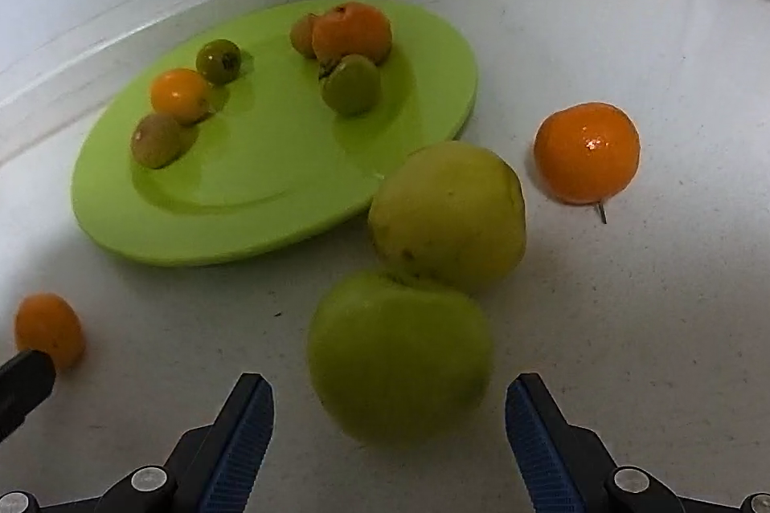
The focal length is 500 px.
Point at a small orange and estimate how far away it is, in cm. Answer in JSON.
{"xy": [49, 330], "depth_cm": 15.8}
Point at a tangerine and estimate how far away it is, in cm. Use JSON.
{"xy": [587, 153], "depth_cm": 16.0}
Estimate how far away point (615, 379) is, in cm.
13.9
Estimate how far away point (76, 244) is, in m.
0.221
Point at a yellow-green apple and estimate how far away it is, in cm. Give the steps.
Pixel: (447, 216)
Endpoints: (373, 196), (525, 231)
Size in the image = √((525 − 373)² + (231 − 196)²) = 156 px
Real size ≈ 4.7 cm
Depth = focal length × real size / size in the image = 500 × 4.7 / 156 = 15.1 cm
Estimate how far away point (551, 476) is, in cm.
8.3
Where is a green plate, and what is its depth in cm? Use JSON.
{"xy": [262, 212], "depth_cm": 19.0}
